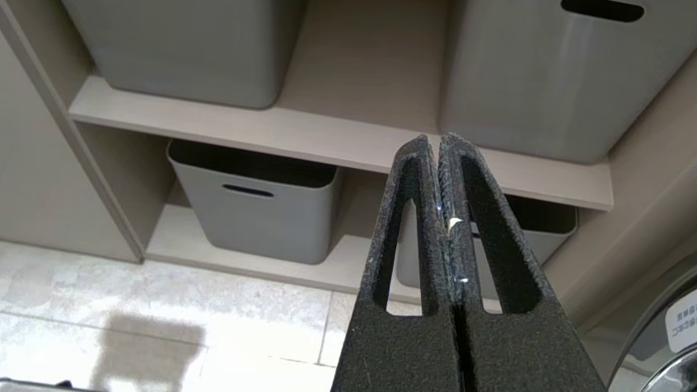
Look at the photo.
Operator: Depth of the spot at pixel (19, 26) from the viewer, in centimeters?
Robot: 58.5 cm, roughly.
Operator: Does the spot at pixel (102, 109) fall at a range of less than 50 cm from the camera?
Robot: no
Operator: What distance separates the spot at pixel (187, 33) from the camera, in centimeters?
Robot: Roughly 60.5 cm.
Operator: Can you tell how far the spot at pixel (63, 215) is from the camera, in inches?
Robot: I'd estimate 36.6 in.
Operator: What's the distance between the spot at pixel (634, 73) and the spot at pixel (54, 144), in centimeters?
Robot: My estimate is 73.0 cm.
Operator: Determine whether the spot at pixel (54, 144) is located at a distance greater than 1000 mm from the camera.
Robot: no
